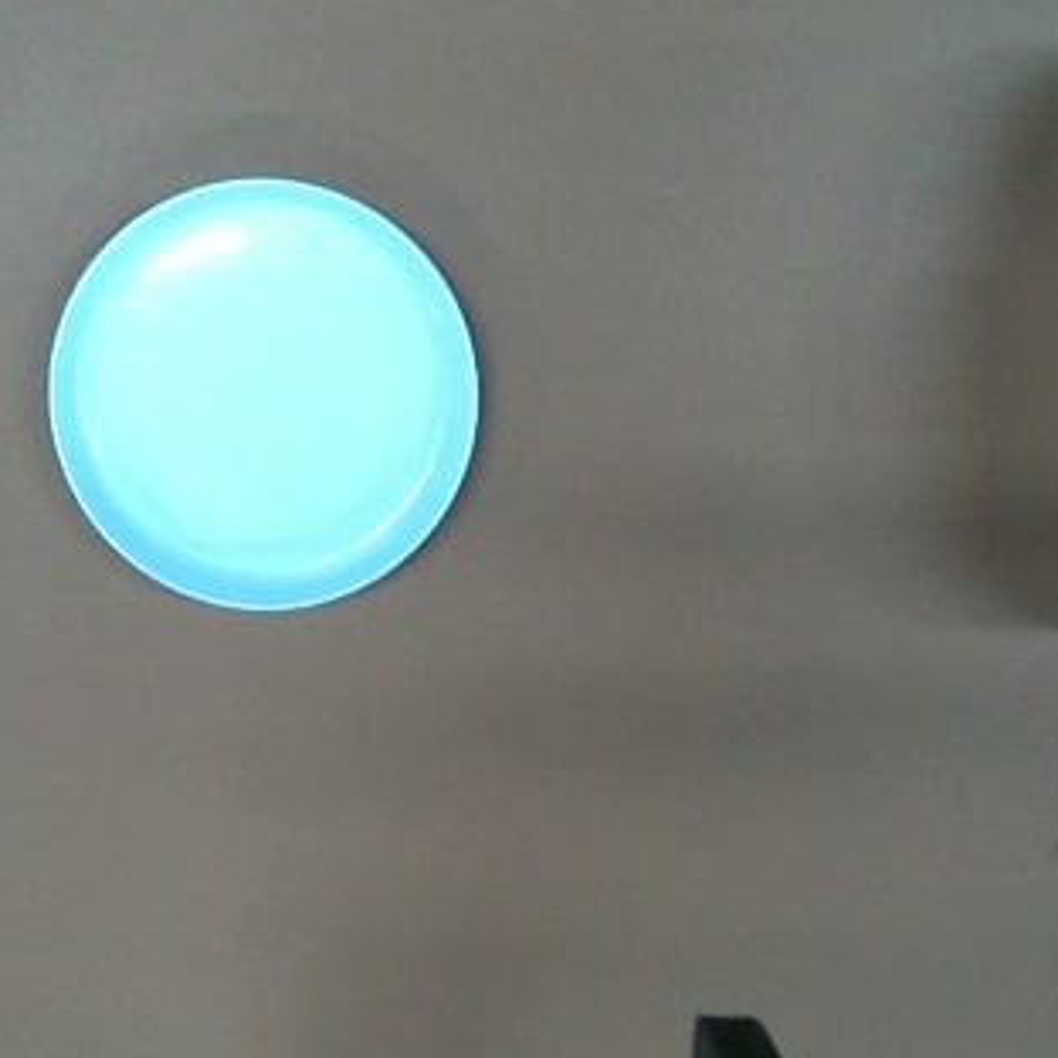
Q: Determine the physical width of the blue plate near (266, 401).
A: 18.4 centimeters
Q: Find the depth of the blue plate near (266, 401).
A: 58.4 centimeters
